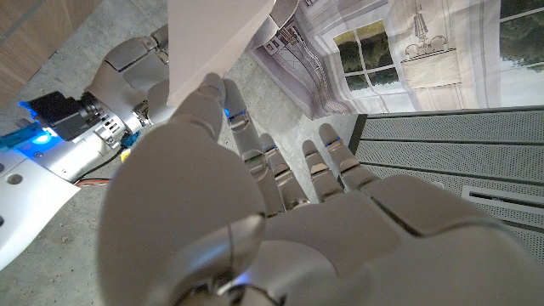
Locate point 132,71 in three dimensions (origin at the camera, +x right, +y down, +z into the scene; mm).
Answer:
(-160, -93, 223)

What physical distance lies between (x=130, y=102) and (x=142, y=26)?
61.0 centimetres

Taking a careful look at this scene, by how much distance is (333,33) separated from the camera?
59.7 cm

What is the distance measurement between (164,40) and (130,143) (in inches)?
5.10

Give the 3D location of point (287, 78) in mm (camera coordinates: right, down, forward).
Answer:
(93, -344, 890)

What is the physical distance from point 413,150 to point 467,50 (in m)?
0.993

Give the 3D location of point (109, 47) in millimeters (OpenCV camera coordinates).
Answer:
(-495, -318, 590)

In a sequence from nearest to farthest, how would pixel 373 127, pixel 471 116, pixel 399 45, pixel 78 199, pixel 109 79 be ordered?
pixel 109 79
pixel 399 45
pixel 78 199
pixel 471 116
pixel 373 127

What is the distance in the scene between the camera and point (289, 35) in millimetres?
684

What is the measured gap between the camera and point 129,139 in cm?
23.6

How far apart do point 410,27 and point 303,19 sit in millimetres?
297

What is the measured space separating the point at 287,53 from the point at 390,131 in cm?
107.4

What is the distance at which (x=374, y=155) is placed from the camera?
140.2 centimetres

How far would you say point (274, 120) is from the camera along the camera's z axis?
1.038 meters

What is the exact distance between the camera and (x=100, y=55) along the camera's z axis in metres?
0.579

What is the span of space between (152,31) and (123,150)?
2.015 feet

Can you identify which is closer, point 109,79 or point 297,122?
point 109,79

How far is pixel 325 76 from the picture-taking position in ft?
2.476

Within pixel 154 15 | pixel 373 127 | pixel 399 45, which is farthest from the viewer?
pixel 373 127

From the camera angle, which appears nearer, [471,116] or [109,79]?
[109,79]

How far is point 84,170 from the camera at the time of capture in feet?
0.633

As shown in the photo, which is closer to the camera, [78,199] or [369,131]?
[78,199]

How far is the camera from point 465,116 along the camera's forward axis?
1.153 m
